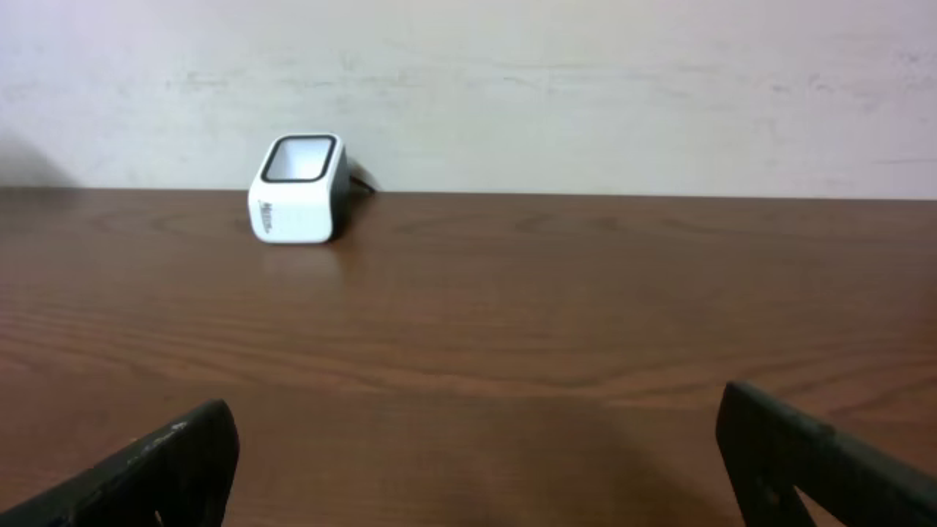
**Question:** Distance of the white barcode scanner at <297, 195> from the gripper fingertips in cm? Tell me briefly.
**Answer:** It measures 43 centimeters.

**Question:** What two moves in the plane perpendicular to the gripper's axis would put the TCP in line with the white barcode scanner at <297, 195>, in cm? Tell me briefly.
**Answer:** Shift 17 centimeters to the left and 7 centimeters down.

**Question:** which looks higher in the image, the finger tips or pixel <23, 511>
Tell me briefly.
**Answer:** In the image, the finger tips appear higher than pixel <23, 511>.

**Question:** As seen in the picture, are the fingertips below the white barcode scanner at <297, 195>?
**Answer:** Yes.

